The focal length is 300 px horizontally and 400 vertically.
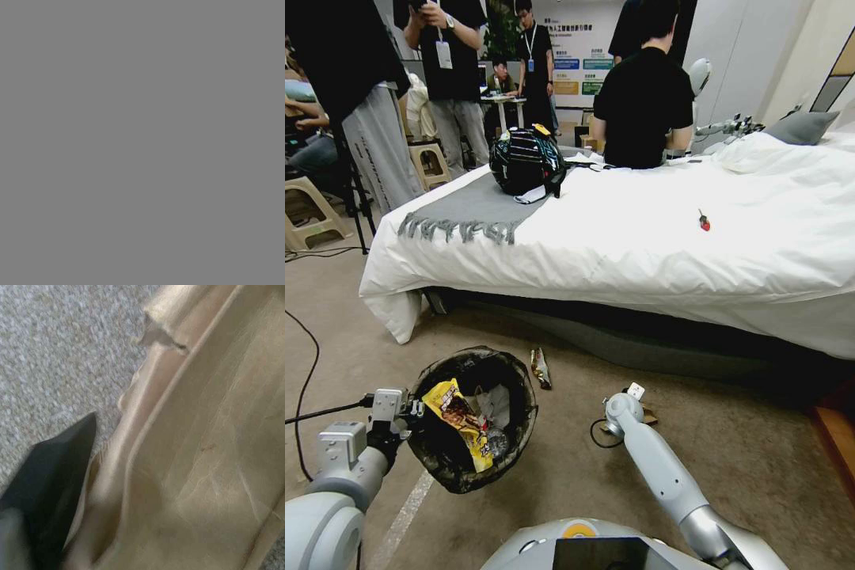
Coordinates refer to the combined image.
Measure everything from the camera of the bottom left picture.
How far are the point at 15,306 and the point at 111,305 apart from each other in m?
0.051

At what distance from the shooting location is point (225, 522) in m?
0.143

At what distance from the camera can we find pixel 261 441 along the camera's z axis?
0.462 feet

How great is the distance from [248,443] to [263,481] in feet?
0.053

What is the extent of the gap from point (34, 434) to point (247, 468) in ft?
0.356

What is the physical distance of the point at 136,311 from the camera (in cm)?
14.6

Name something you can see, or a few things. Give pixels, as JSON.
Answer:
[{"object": "brown paper scrap", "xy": [227, 444]}]

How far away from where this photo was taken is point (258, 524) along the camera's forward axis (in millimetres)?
142

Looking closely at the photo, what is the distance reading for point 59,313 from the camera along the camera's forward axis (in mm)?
155

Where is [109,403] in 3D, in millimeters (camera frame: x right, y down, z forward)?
(-15, -9, 149)

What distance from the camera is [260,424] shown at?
5.50 inches

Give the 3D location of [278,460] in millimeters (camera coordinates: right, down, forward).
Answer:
(67, 12, 140)

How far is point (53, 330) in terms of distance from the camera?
155 millimetres

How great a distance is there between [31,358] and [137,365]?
56 mm

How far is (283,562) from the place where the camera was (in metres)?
0.135
